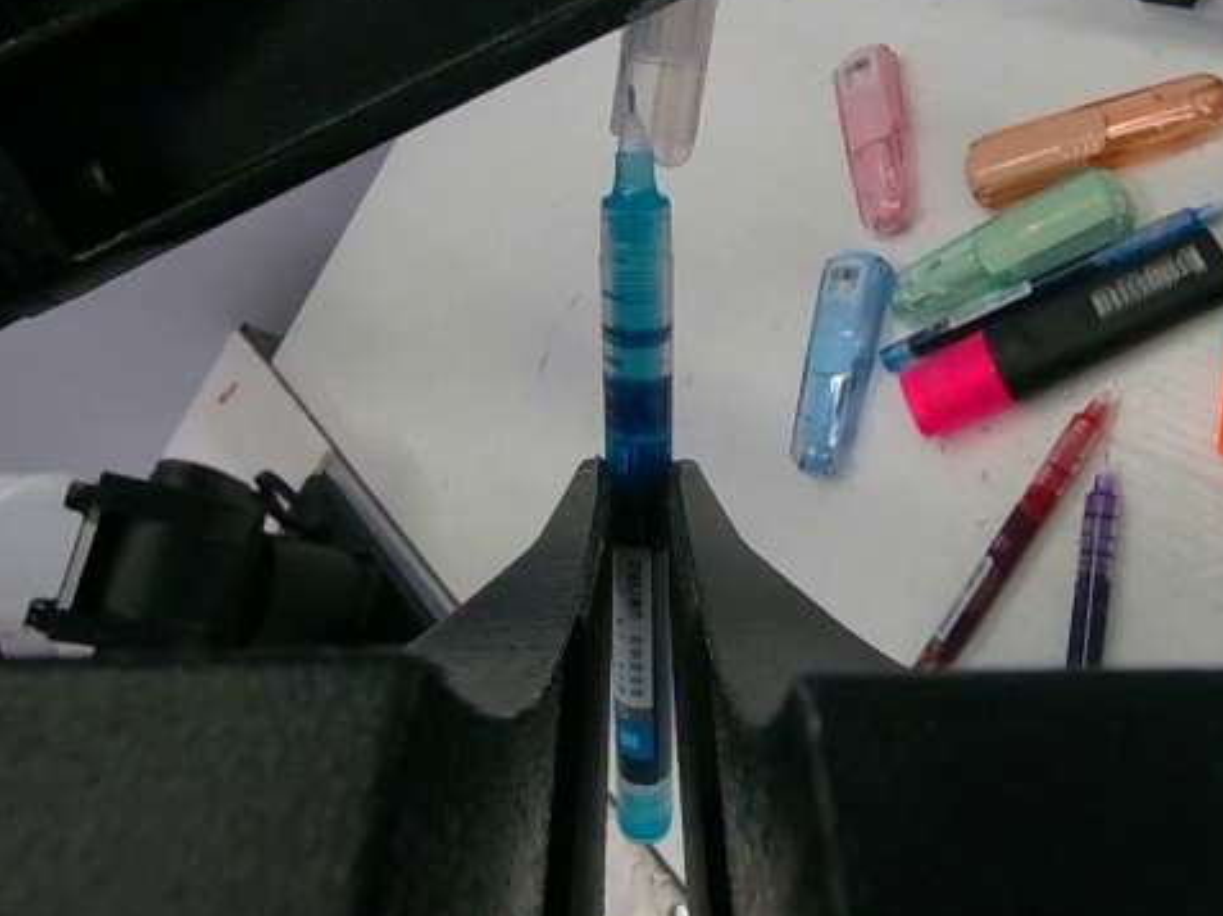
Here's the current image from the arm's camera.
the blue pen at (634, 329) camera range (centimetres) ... 13.2
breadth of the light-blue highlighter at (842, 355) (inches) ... 1.0
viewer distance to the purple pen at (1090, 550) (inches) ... 11.4
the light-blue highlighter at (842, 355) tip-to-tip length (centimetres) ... 8.5
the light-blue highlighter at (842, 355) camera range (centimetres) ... 36.6
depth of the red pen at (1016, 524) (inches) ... 12.2
